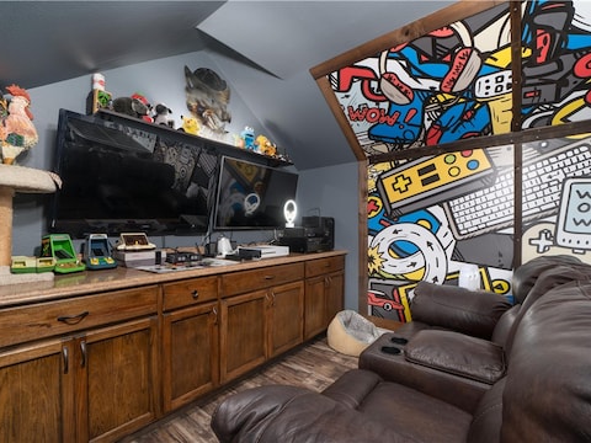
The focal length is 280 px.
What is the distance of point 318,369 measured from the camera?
7.36 ft

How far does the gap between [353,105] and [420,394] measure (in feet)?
7.40

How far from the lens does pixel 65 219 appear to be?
1591 mm

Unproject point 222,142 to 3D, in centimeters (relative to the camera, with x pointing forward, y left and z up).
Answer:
(248, 66, 71)

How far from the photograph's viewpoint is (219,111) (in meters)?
2.62

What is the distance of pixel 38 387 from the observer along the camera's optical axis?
116cm

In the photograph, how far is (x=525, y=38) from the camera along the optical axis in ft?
5.71

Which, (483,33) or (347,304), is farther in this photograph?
(347,304)

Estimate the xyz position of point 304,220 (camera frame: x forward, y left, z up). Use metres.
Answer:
(3.20, -0.11, 0.01)

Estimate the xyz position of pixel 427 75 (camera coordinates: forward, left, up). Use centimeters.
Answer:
(212, -102, 112)

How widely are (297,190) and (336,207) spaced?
1.95ft

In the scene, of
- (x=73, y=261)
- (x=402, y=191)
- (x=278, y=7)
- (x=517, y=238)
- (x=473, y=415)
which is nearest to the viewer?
(x=473, y=415)

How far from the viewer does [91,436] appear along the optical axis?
1.31m

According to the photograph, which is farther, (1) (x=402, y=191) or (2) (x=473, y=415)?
(1) (x=402, y=191)

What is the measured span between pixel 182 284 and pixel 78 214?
75 cm

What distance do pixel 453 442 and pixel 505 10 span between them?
2.29 metres

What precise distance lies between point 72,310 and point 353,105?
2.49 m

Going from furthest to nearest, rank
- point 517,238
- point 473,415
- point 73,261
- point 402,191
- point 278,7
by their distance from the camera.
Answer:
point 402,191 → point 517,238 → point 278,7 → point 73,261 → point 473,415

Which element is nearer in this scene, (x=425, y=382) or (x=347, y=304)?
(x=425, y=382)

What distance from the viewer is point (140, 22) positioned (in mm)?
1603

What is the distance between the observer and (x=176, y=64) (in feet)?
7.64

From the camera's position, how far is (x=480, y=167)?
2.38 meters

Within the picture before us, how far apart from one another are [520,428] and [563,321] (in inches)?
12.7
